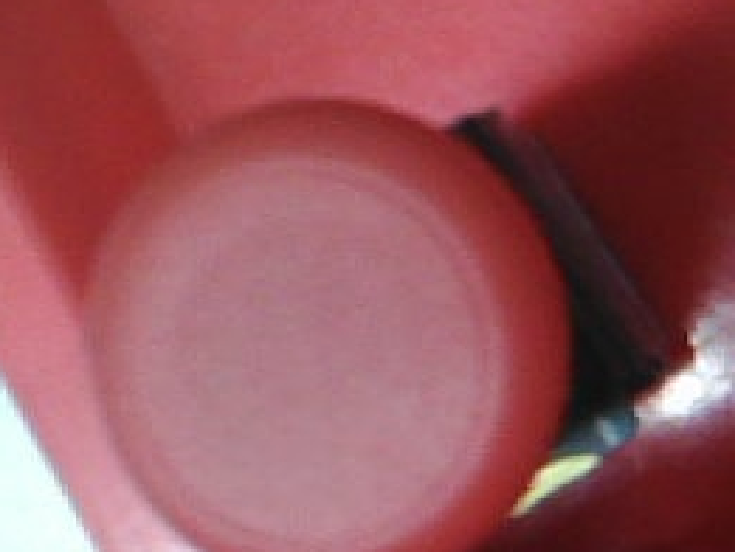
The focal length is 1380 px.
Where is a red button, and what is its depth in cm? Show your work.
Location: (328, 322)
Endpoints: (158, 171), (502, 515)
Size in the image = √((502 − 158)² + (515 − 171)²) = 486 px
Real size ≈ 3.8 cm
Distance = focal length × real size ÷ size in the image = 1380 × 3.8 ÷ 486 = 10.8 cm
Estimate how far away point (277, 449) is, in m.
0.108
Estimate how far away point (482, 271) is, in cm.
10.3
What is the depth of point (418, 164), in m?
0.103
